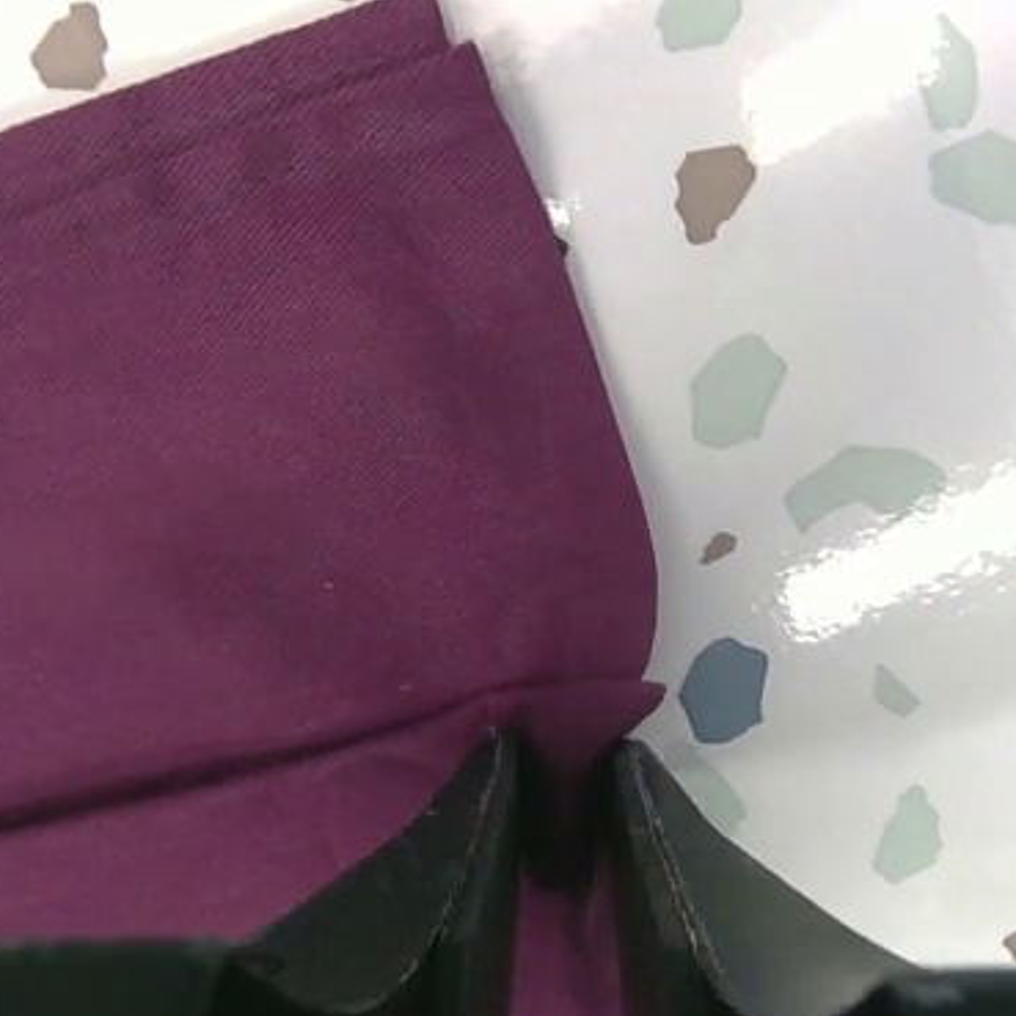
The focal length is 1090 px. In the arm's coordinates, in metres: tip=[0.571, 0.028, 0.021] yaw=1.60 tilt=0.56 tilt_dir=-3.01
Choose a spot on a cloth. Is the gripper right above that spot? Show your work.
Cloth: at (152, 477)
Going straight down, the gripper lands at: (565, 764)
Gap right in the image: about -0.053 m
Gap up in the image: about 0.040 m
Image right, in the arm's axes = (cos(yaw), sin(yaw)) = (cos(1.60), sin(1.60)) = (-0.029, 1.000)
Image up, in the arm's axes = (-sin(yaw), cos(yaw)) = (-1.000, -0.029)
Move = gap right * image right + gap up * image up = -0.053 * (-0.029, 1.000) + 0.040 * (-1.000, -0.029) = (-0.038, -0.054) m
Goal = tip + move = (0.571, 0.028) + (-0.038, -0.054) = (0.533, -0.026) m
Distance to move = sqrt((-0.038)^2 + (-0.054)^2) = 0.066 m
Lined up (within 0.02 m)? 0.066 >= 0.02, so no
